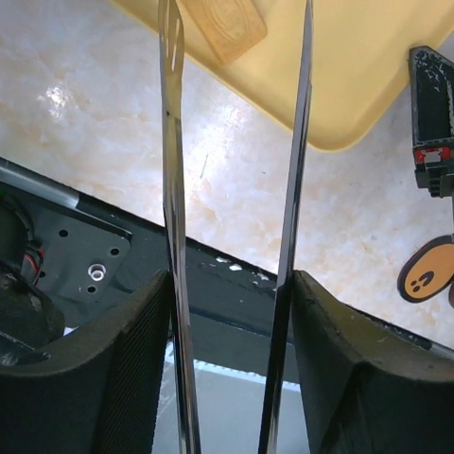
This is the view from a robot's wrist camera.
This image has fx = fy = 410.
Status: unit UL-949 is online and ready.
What is the depth gap between the gripper fingertips and the tray @ [353, 66], along the approach direction only (millimeters)? -> Roughly 195 mm.
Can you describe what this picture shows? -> A gripper with two long, shiny prongs reaches over a pale marbled surface, with a yellow tray holding a wooden-looking piece at the top and some dark equipment around the edges.
Gripper needs to go left or right to reach the tray @ [353, 66]? -> Right.
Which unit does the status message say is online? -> Unit UL-949
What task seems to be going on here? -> The gripper may be about to pick up the piece at the top, but the exact task isn't clear.
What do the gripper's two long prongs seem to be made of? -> They seem to be made of shiny metal.
